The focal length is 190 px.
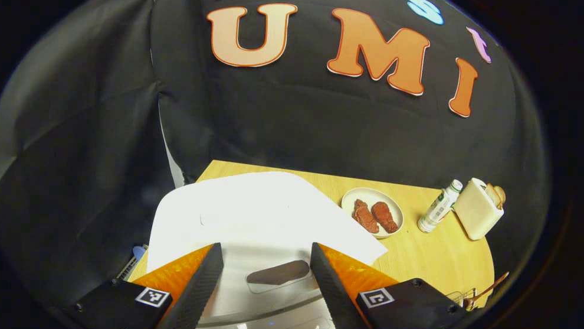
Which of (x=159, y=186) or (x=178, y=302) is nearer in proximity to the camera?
(x=178, y=302)

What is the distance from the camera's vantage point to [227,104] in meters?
0.604

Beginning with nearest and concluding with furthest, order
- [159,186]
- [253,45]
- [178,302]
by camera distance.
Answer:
[178,302] < [253,45] < [159,186]

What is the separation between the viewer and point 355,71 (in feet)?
1.589

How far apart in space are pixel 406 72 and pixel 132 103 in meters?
0.962

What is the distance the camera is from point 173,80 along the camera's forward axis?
21.98 inches

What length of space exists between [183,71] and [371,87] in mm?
655

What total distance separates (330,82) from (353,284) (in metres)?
0.568

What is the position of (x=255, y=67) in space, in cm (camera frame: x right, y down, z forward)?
(-10.5, -34.7, 51.4)

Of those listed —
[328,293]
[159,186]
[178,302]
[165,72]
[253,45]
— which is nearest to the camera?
[178,302]

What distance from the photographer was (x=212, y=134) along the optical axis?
2.312 feet

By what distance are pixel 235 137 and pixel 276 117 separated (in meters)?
0.186

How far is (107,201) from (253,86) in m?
0.726

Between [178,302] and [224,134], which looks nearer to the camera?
[178,302]

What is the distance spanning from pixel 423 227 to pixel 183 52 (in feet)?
3.350

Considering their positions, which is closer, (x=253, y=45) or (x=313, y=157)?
(x=253, y=45)

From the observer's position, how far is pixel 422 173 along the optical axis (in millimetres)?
675

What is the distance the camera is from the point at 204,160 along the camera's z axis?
31.52 inches

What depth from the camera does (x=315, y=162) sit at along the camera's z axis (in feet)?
2.297

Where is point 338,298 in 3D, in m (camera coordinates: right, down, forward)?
(0.029, 0.084, 0.078)

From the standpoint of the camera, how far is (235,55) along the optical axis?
48.9 cm

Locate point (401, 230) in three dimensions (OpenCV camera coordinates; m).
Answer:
(0.302, 0.192, 0.421)

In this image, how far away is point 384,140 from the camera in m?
0.605
